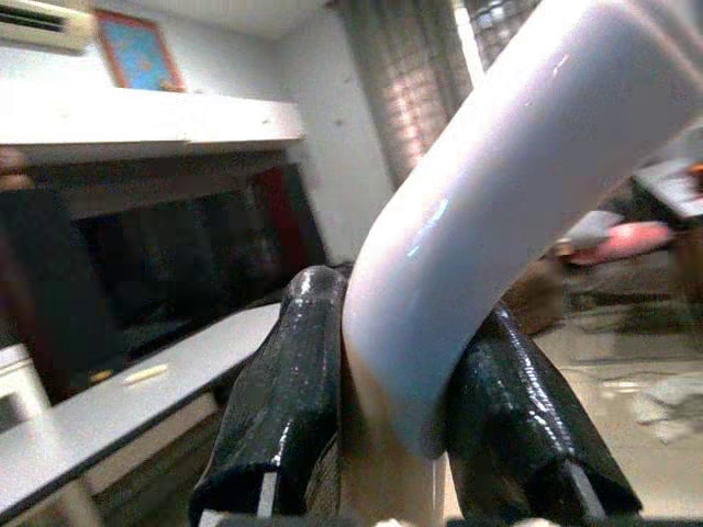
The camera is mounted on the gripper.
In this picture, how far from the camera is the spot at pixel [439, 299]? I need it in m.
0.063 m
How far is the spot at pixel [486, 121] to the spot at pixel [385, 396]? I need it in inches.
1.7 in
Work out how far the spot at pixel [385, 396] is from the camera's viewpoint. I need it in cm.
6.9 cm
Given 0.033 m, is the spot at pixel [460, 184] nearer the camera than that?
No
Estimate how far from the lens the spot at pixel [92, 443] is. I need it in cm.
90.9 cm
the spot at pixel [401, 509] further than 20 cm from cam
No
